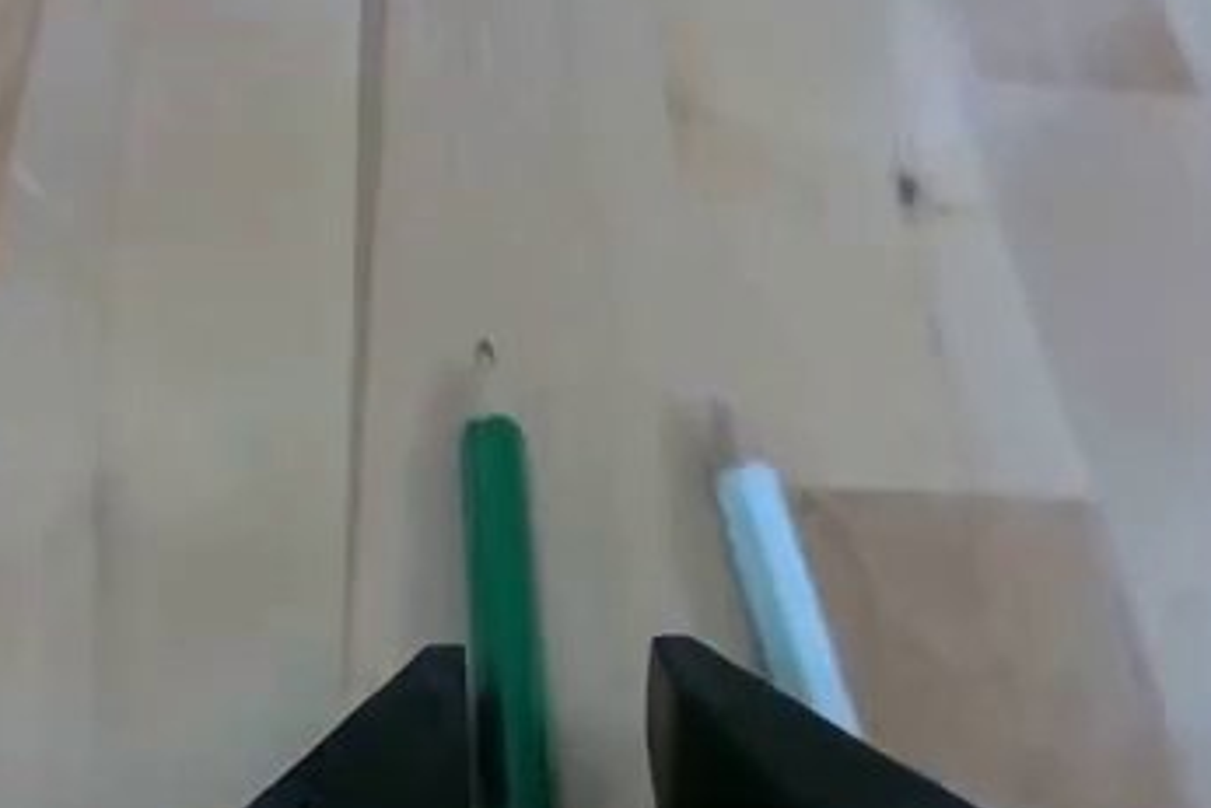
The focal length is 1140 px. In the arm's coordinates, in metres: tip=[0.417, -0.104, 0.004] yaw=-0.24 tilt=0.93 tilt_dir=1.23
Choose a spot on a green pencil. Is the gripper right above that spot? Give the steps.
Green pencil: pixel (505, 603)
Where the gripper would land: (545, 705)
Offset right in the image ≈ -0.004 m
Offset up in the image ≈ 0.011 m
Image right, in the arm's axes = (cos(yaw), sin(yaw)) = (cos(-0.24), sin(-0.24)) = (0.971, -0.238)
Image up, in the arm's axes = (-sin(yaw), cos(yaw)) = (0.238, 0.971)
Move = offset right × image right + offset up × image up = -0.004 × (0.971, -0.238) + 0.011 × (0.238, 0.971) = (-0.001, 0.012) m
Goal = tip + move = (0.417, -0.104) + (-0.001, 0.012) = (0.416, -0.092) m
Distance to move = √((-0.001)² + 0.012²) = 0.012 m
Lined up (within 0.02 m)? 0.012 < 0.02, so yes
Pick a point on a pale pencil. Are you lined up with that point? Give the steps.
Pale pencil: pixel (771, 585)
Where the gripper would land: (545, 705)
Offset right in the image ≈ 0.025 m
Offset up in the image ≈ 0.015 m
Image right, in the arm's axes = (cos(yaw), sin(yaw)) = (cos(-0.24), sin(-0.24)) = (0.971, -0.238)
Image up, in the arm's axes = (-sin(yaw), cos(yaw)) = (0.238, 0.971)
Move = offset right × image right + offset up × image up = 0.025 × (0.971, -0.238) + 0.015 × (0.238, 0.971) = (0.028, 0.009) m
Goal = tip + move = (0.417, -0.104) + (0.028, 0.009) = (0.445, -0.095) m
Distance to move = √(0.028² + 0.009²) = 0.029 m
Lined up (within 0.02 m)? 0.029 ≥ 0.02, so no
